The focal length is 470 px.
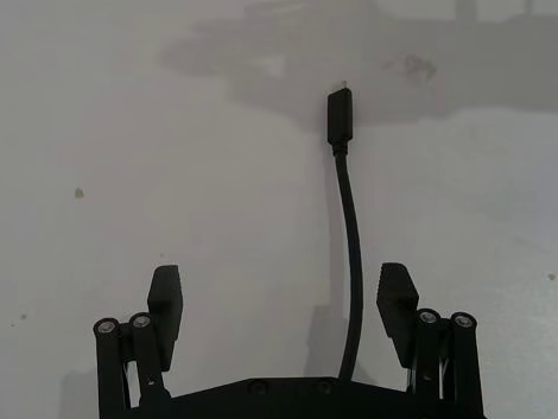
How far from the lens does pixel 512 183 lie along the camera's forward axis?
21.7 centimetres

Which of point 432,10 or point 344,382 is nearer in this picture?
point 344,382

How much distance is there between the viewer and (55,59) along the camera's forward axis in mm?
269

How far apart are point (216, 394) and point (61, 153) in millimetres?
181

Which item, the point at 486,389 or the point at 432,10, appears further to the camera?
the point at 432,10

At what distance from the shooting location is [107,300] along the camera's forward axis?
0.204 metres

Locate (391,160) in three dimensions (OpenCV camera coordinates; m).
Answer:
(0.053, -0.023, 0.225)

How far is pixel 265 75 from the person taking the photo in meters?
0.252

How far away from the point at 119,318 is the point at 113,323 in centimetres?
6.2

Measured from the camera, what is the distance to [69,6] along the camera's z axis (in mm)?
287

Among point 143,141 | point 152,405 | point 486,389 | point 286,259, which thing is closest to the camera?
point 152,405

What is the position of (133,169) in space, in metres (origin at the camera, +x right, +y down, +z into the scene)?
(-0.073, -0.020, 0.233)

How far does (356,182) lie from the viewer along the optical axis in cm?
22.0

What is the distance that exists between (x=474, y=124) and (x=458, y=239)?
63 mm

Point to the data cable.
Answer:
[353,237]

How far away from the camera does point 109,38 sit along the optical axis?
0.272 metres

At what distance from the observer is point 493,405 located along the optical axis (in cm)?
17.6

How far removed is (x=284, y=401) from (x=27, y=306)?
0.151 metres
